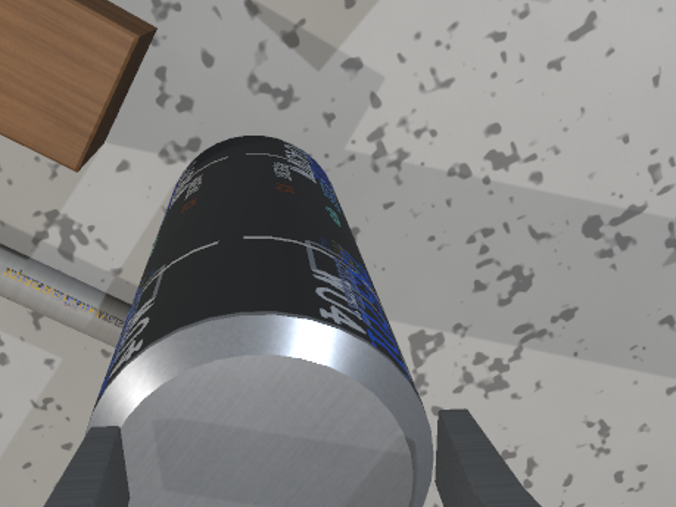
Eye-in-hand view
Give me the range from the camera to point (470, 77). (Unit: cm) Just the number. 22.0
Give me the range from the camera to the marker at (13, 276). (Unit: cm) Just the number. 21.0
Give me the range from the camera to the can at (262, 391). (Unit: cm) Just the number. 9.7
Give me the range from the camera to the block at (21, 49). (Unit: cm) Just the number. 16.6
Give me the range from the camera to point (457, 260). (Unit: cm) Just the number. 24.1
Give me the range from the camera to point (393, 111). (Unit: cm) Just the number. 22.1
